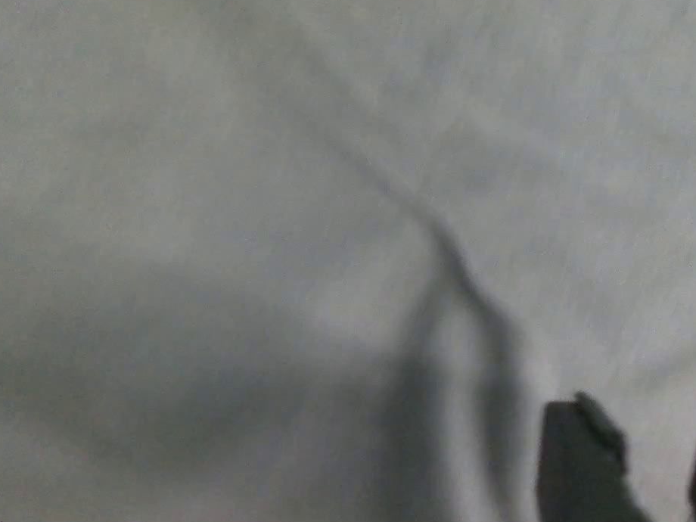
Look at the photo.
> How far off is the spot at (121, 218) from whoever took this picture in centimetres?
approximately 19.1 cm
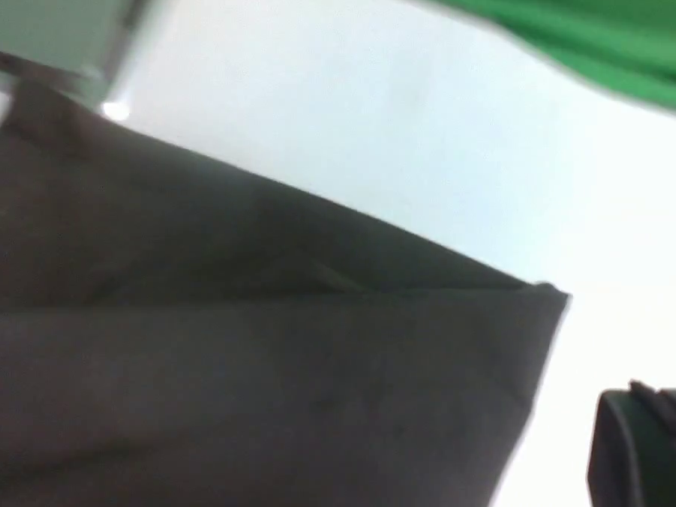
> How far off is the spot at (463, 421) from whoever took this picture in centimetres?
approximately 30.5 cm
